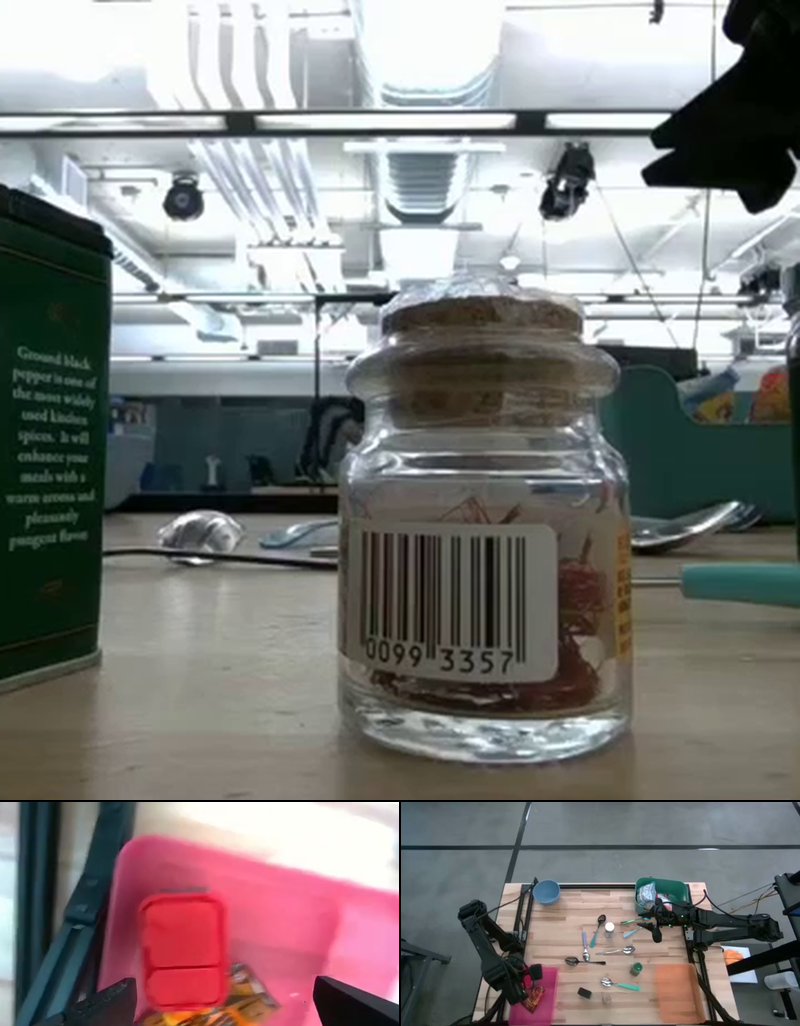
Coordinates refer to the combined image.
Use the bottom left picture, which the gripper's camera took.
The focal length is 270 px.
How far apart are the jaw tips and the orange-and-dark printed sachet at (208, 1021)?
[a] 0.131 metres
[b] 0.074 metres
[a]
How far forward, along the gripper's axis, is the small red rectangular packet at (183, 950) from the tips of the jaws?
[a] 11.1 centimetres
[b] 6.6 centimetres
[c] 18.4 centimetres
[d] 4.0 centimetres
[d]
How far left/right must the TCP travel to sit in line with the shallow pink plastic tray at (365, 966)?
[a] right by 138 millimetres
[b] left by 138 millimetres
[a]
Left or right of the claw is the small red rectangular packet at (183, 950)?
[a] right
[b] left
[b]
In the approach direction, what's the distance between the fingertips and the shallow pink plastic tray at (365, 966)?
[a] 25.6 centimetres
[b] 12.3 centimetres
[b]
